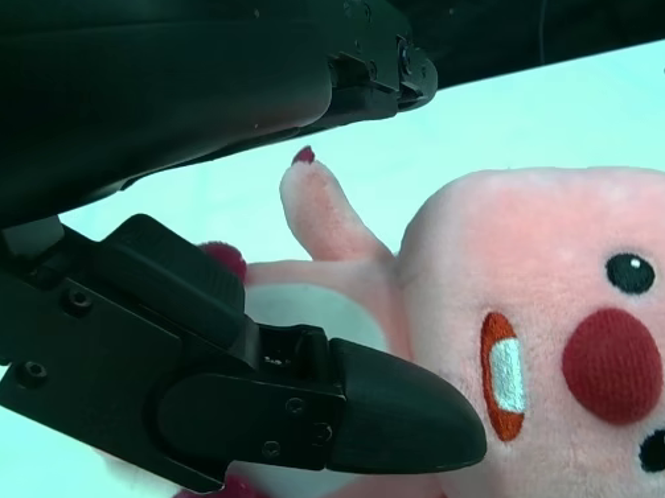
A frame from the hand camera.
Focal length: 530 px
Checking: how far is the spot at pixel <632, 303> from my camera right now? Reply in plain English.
The distance from the camera to the spot at pixel <632, 303> is 0.119 metres.
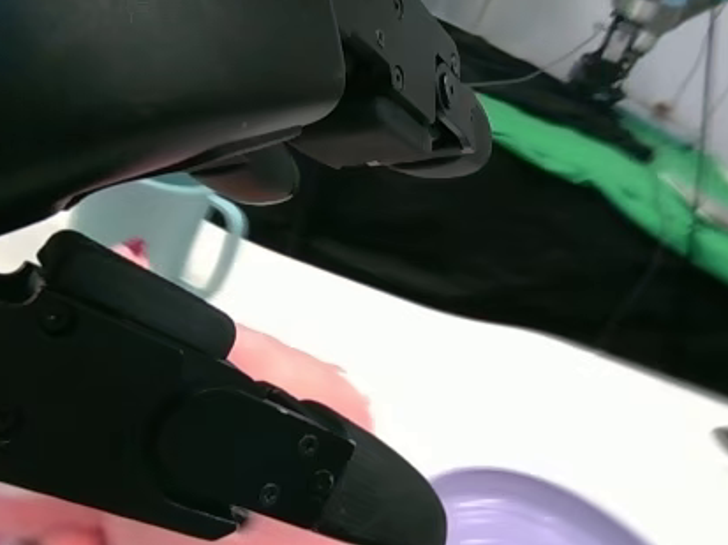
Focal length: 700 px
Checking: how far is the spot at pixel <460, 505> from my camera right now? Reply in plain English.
The distance from the camera to the spot at pixel <460, 505> is 0.397 metres.
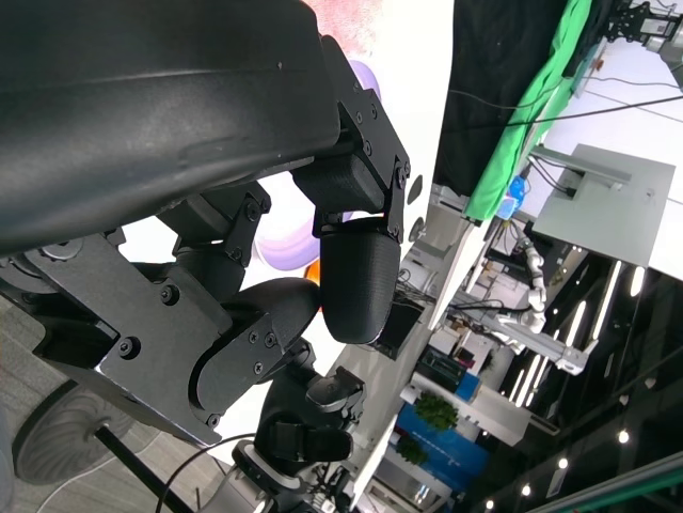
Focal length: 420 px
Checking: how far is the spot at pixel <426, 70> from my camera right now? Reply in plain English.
The distance from the camera to the spot at pixel <426, 70> is 0.552 metres.
